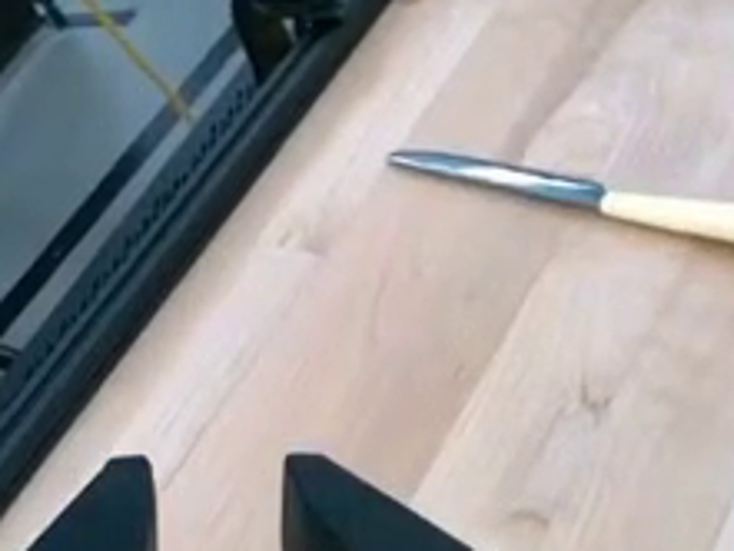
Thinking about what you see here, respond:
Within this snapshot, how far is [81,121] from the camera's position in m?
2.264

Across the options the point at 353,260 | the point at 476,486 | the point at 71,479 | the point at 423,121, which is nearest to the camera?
the point at 476,486

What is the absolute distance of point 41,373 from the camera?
18.36 inches

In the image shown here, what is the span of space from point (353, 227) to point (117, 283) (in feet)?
0.366

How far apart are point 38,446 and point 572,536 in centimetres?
22.1

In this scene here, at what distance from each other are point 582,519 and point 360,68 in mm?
290

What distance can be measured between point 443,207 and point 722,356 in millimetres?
137

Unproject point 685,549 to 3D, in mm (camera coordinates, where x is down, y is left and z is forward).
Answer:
(84, -94, 358)

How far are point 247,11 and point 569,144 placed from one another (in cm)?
21.7

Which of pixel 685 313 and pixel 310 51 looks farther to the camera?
pixel 310 51

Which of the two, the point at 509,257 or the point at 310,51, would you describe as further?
the point at 310,51

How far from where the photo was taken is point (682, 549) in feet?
1.175

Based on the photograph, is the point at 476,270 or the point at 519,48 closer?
the point at 476,270

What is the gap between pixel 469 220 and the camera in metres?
0.484

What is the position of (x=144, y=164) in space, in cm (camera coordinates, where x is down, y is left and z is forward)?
(-21.9, 43.5, 208.4)

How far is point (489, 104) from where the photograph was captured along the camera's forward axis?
0.533 metres

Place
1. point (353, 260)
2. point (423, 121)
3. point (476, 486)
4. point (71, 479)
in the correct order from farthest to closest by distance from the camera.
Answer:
point (423, 121) > point (353, 260) > point (71, 479) > point (476, 486)

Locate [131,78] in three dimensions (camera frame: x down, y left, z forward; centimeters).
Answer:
(-43.7, 51.7, 233.4)

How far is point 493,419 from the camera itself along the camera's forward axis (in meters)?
0.410

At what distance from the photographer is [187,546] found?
0.404m

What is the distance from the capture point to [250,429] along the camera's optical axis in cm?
43.6

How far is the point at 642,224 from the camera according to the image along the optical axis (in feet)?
1.494

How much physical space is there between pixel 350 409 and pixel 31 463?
14.1 cm
